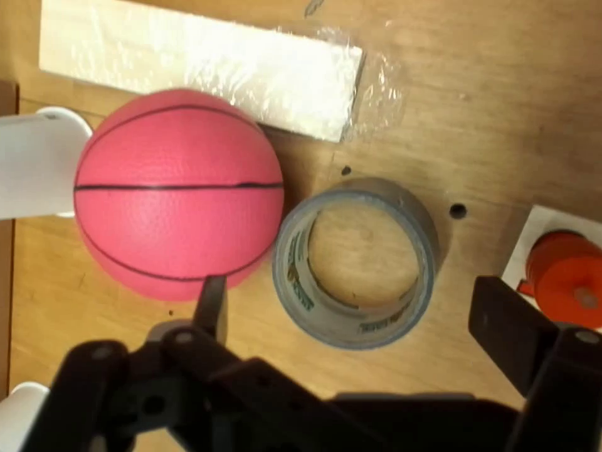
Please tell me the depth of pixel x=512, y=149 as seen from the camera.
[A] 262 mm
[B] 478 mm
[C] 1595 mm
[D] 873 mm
A
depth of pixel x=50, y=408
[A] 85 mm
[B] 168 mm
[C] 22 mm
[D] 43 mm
A
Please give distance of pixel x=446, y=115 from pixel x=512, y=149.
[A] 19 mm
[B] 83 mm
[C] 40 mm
C
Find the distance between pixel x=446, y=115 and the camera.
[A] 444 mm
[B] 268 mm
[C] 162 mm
B
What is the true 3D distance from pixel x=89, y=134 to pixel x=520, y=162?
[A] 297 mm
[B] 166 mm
A
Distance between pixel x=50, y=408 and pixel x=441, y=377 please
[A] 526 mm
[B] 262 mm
B
